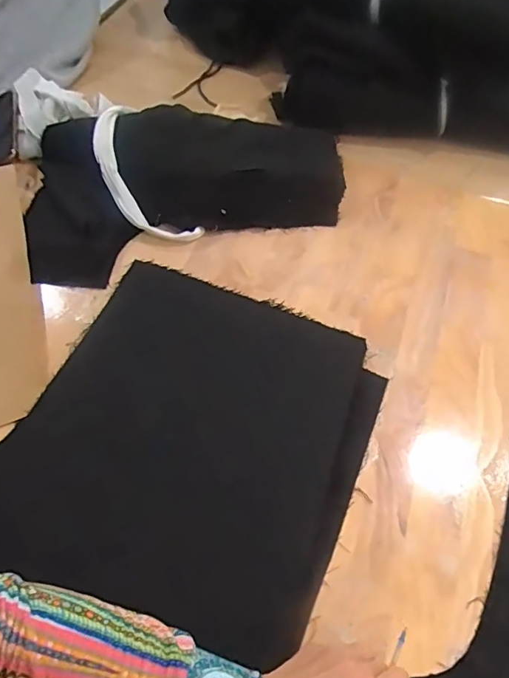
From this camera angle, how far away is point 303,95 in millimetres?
798

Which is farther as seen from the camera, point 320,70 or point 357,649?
point 320,70

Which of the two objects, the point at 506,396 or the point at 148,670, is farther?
the point at 506,396

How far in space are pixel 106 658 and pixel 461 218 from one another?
700 millimetres

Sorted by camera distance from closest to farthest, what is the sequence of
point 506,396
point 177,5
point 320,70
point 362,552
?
point 362,552, point 506,396, point 320,70, point 177,5

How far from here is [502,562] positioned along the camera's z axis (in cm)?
43.8

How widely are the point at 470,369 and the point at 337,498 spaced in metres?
0.234

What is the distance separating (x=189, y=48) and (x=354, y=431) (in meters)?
0.823

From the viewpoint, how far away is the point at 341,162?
2.320 ft

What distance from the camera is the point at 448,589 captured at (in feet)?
1.402

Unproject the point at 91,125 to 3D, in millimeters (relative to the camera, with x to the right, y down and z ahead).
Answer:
(-229, -302, 699)

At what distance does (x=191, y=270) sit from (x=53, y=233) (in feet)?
0.617

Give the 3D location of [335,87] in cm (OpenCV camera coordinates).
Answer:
(13.9, -42.0, 80.2)

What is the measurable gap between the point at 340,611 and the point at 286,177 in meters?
0.558

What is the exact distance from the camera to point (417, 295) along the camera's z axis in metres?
0.616

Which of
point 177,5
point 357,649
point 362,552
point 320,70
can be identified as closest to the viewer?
point 357,649

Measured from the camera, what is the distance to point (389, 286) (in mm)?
623

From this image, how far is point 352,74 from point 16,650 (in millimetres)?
866

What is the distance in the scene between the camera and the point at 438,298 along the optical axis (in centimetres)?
61.4

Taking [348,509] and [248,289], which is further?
[248,289]

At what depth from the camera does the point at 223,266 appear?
63.4cm

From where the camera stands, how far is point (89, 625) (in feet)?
1.003

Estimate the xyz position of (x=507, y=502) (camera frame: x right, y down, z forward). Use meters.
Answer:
(0.267, 0.172, 0.469)
